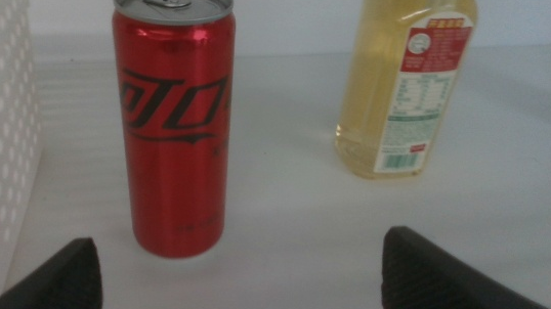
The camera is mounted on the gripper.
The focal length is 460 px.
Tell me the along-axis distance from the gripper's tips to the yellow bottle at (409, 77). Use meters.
Approx. 0.184 m
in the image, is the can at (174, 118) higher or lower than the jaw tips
Higher
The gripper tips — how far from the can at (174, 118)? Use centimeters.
Approx. 10.8 cm
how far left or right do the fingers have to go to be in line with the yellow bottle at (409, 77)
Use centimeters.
Right 10.8 cm
